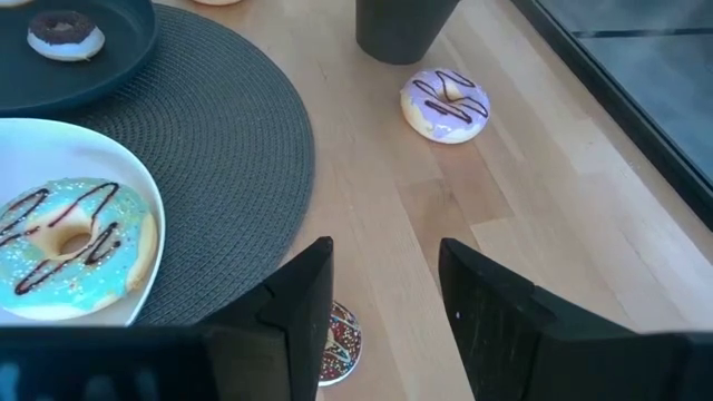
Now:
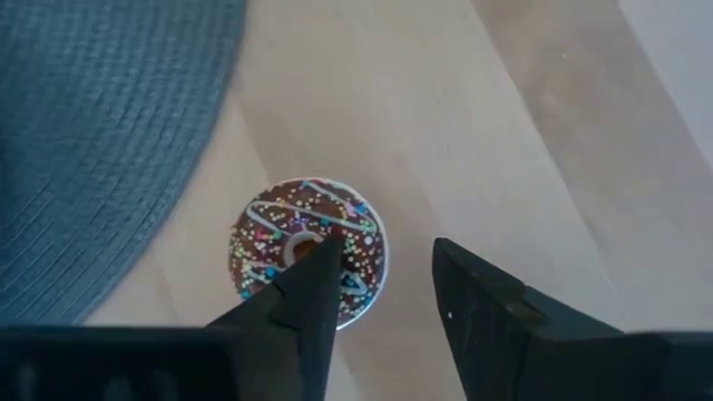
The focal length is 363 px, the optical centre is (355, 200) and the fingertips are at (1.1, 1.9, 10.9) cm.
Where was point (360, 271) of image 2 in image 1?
[349, 349]
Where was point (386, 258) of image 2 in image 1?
[364, 348]
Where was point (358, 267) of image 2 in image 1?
[348, 347]
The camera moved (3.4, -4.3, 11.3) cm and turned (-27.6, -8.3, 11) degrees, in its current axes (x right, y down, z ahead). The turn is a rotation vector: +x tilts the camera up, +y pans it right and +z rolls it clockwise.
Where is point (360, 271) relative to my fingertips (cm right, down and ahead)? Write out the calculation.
In image 1: (349, 349)
Lens distortion: small
Corrected for the turn = (349, 349) rotated by (27.6, 8.3, -11) degrees = (412, 161)
Disparity in y = 161 - 271 = -110 px
Pixels from centre = 161 - 200 = -39 px
Depth = (focal length * move down - pixels from centre * move ahead) / disparity = (363 * (-4.3) - (-39) * 11.3) / (-110) = (-1560.9 - (-440.7)) / (-110) = -1120.2 / (-110) = 10.2 cm
Right of the camera = (x - centre x) * depth / focal length = (360 - 355) * 10.2 / 363 = 0.1 cm
Down from the camera = (y - centre y) * depth / focal length = (271 - 200) * 10.2 / 363 = 2.0 cm
Offset = (right, down, depth) - fingertips = (0.1, 2.0, 10.2) - (1.1, 1.9, 10.9) = (-1.0, 0.1, -0.7) cm
Would closing now pinch that exact spot? yes
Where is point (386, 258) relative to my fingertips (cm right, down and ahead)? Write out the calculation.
In image 1: (364, 348)
Lens distortion: small
Corrected for the turn = (364, 348) rotated by (27.6, 8.3, -11) degrees = (426, 158)
Disparity in y = 158 - 258 = -100 px
Pixels from centre = 158 - 200 = -42 px
Depth = (focal length * move down - pixels from centre * move ahead) / disparity = (363 * (-4.3) - (-42) * 11.3) / (-100) = (-1560.9 - (-474.6)) / (-100) = -1086.3 / (-100) = 10.9 cm
Right of the camera = (x - centre x) * depth / focal length = (386 - 355) * 10.9 / 363 = 0.9 cm
Down from the camera = (y - centre y) * depth / focal length = (258 - 200) * 10.9 / 363 = 1.7 cm
Offset = (right, down, depth) - fingertips = (0.9, 1.7, 10.9) - (1.1, 1.9, 10.9) = (-0.2, -0.2, 0.0) cm
Would closing now pinch that exact spot? yes
